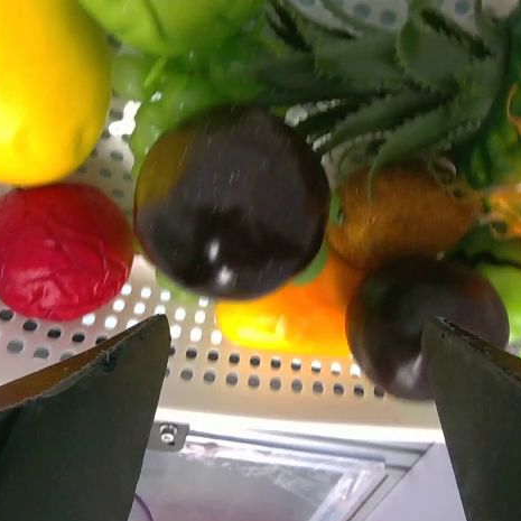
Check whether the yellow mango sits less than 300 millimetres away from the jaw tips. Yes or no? Yes
